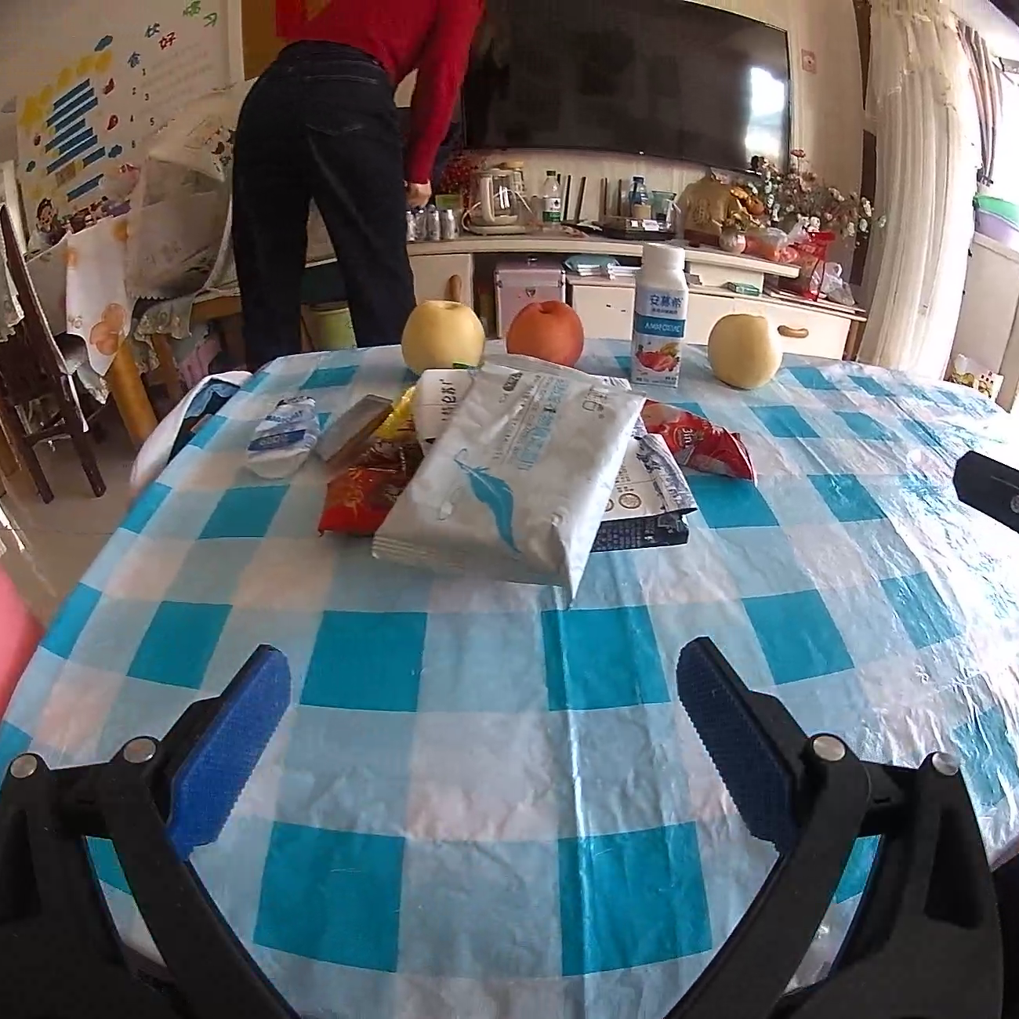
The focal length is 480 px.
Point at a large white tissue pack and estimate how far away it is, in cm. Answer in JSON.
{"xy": [512, 478], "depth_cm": 22.7}
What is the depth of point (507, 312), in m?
1.40
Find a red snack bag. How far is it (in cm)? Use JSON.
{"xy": [701, 442], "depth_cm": 33.3}
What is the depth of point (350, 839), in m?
0.16
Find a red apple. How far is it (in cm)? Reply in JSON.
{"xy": [544, 331], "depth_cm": 43.2}
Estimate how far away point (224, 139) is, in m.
0.90
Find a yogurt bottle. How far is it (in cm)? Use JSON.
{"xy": [661, 317], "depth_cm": 39.4}
